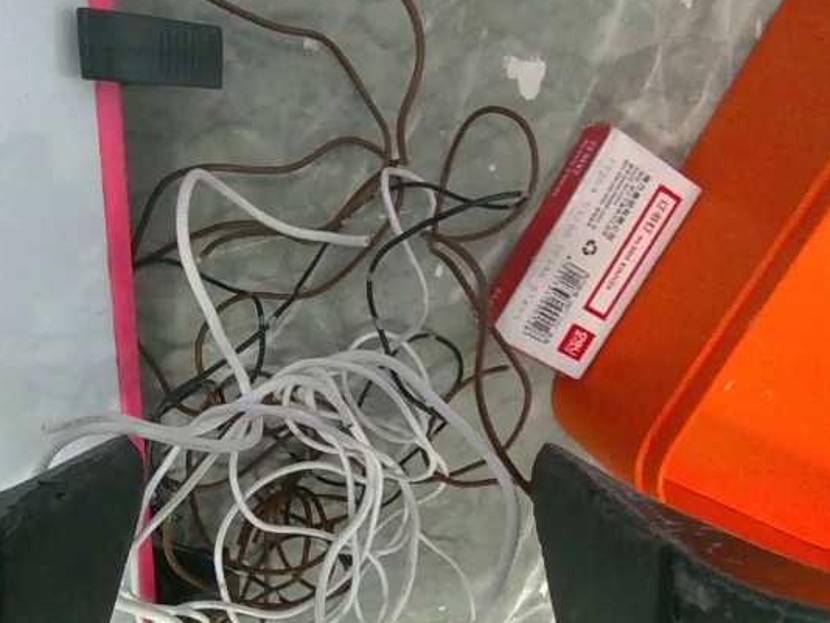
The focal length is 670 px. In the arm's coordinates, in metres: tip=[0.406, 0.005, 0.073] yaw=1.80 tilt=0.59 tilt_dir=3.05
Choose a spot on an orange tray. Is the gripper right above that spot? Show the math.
Orange tray: pixel (796, 398)
Spot straight below the gripper: (299, 357)
Gap right in the image ~ 0.191 m
Gap up in the image ~ -0.027 m
Image right, in the arm's axes = (cos(yaw), sin(yaw)) = (cos(1.80), sin(1.80)) = (-0.227, 0.974)
Image up, in the arm's axes = (-sin(yaw), cos(yaw)) = (-0.974, -0.227)
Move = gap right * image right + gap up * image up = 0.191 * (-0.227, 0.974) + (-0.027) * (-0.974, -0.227) = (-0.017, 0.192) m
Goal = tip + move = (0.406, 0.005) + (-0.017, 0.192) = (0.389, 0.197) m
Length of the move = sqrt((-0.017)**2 + 0.192**2) = 0.193 m
Lined up (within 0.02 m)? 0.193 >= 0.02, so no
